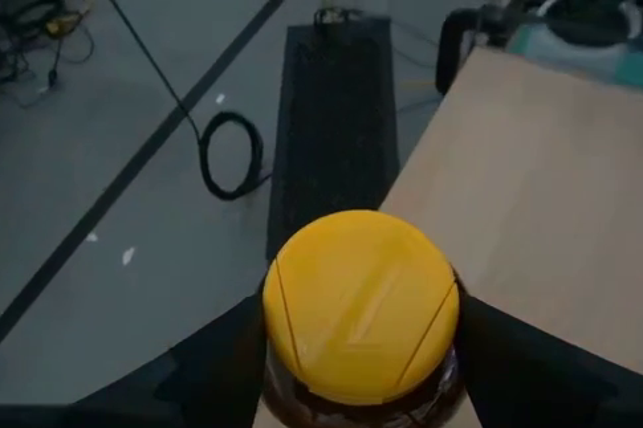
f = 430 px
**Question:** Quick one: is the yellow lid under 2 centimetres wide? Write 1 for yes and 0 for no.
**Answer:** 0

**Question:** what depth is the yellow lid at
Round it. Write numbers in words.
**Answer:** Nine centimetres.

